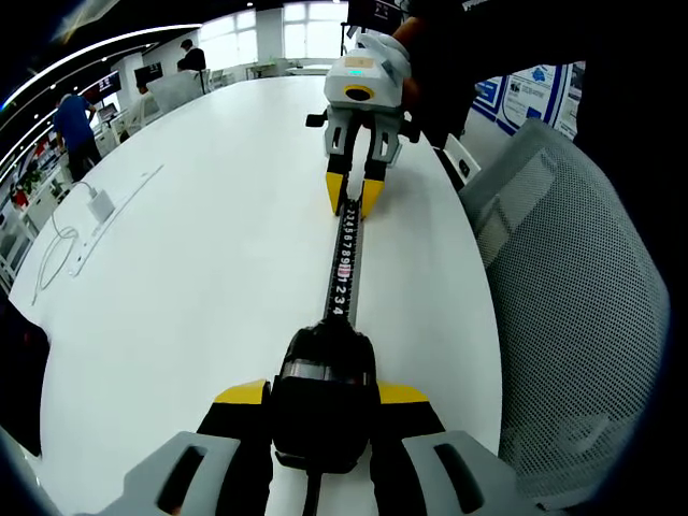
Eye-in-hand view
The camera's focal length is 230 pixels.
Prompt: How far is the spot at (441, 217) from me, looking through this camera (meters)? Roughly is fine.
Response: 0.28 meters

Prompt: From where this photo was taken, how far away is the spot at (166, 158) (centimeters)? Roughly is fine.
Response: 38 centimeters

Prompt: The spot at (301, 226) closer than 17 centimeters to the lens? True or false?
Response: false

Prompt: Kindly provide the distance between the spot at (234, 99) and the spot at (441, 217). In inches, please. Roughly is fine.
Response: 38 inches

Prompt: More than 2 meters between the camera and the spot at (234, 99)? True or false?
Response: false

